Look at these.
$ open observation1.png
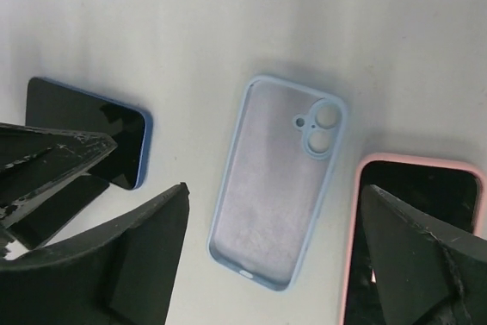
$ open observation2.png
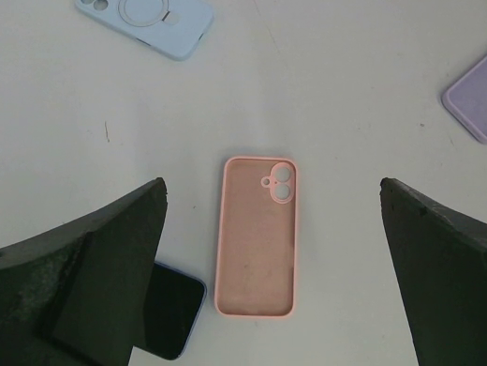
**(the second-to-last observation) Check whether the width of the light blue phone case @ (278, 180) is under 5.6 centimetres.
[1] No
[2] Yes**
[1]

